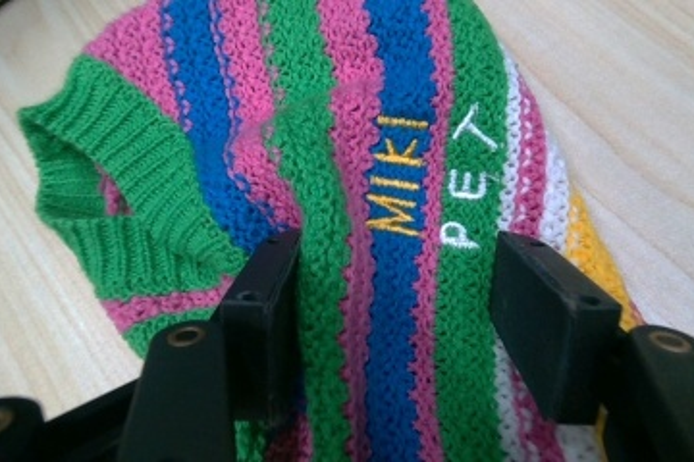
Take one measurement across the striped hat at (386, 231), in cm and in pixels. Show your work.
Physical span ~ 13.1 cm
Edges: (56, 231), (594, 231)
Span in the image = 594 - 56 = 538 px
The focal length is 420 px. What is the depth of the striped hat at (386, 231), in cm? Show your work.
Depth = focal length * physical span / span in the image = 420 * 13.1 / 538 = 10.2 cm
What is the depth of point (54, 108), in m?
0.109
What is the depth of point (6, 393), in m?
0.131
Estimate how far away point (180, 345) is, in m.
0.062
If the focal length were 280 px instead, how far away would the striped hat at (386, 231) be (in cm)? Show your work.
Depth = focal length * physical span / span in the image = 280 * 13.1 / 538 = 6.8 cm
